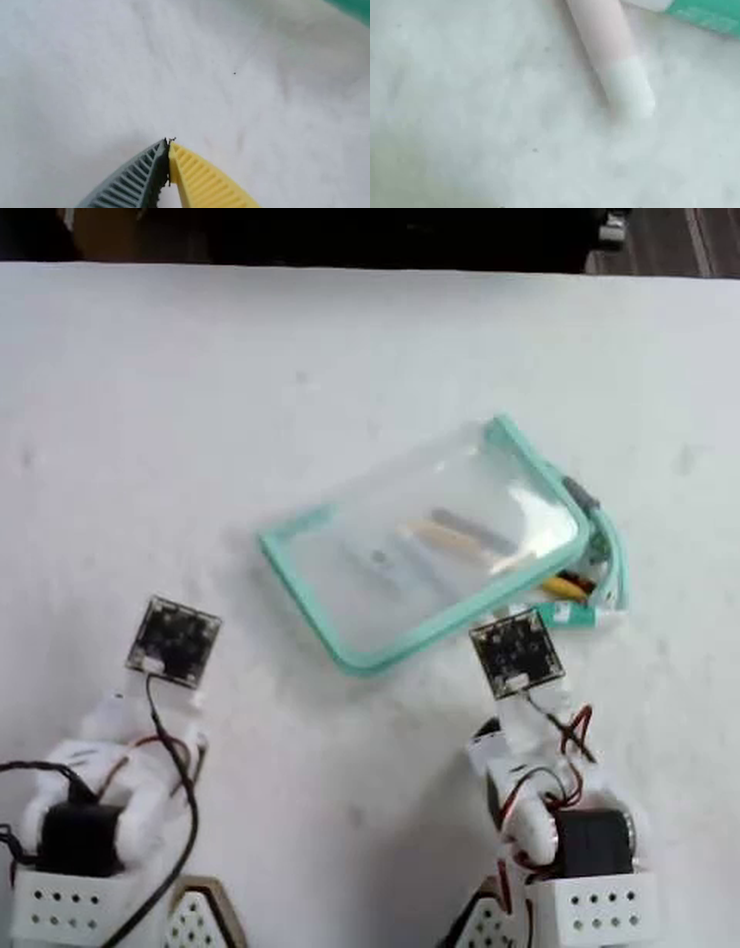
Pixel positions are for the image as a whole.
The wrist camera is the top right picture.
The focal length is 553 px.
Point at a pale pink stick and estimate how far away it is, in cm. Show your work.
Location: (593, 22)
Edge pixels: (577, 30), (623, 11)
Apparent span = sqrt((623 - 577)^2 + (30 - 11)^2) = 50 px
Actual span: about 1.4 cm
Depth = focal length * actual span / apparent span = 553 * 1.4 / 50 = 15.5 cm
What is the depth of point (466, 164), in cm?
16.0
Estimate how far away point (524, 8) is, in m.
0.165
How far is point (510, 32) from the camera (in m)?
0.164
